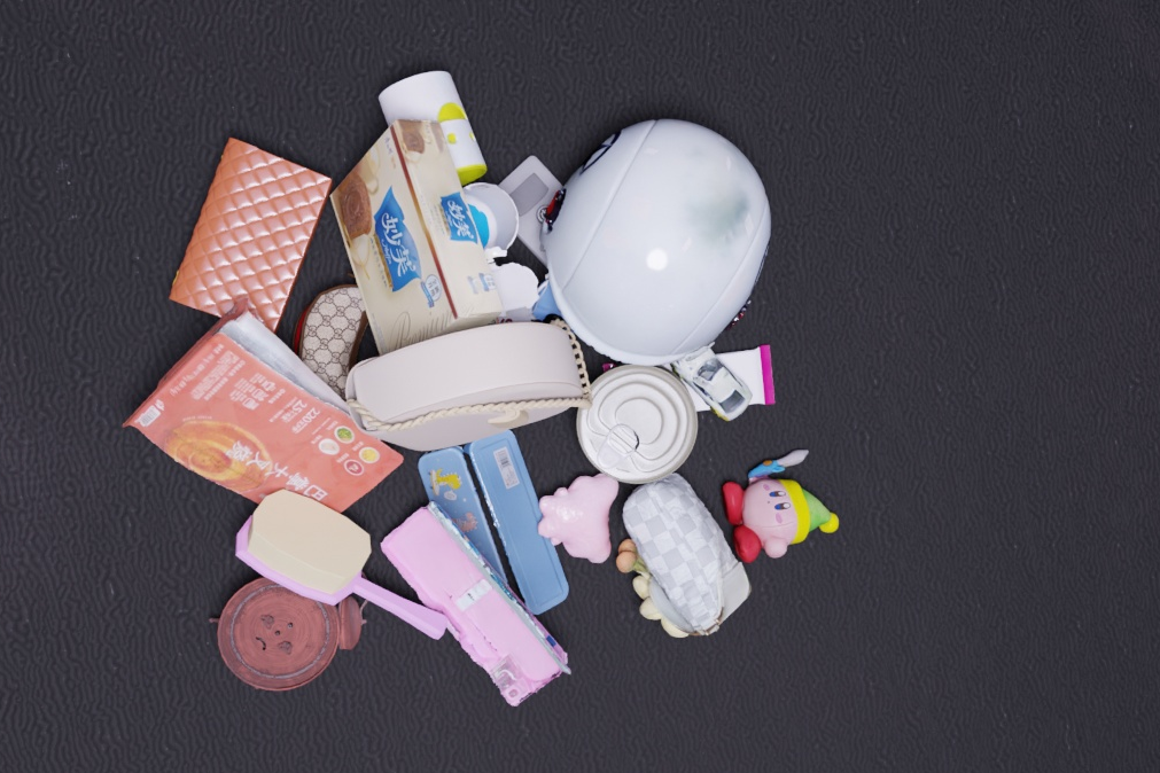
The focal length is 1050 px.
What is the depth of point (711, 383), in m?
1.163
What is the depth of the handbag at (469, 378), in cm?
103.0
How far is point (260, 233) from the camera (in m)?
1.048
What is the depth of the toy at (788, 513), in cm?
121.0
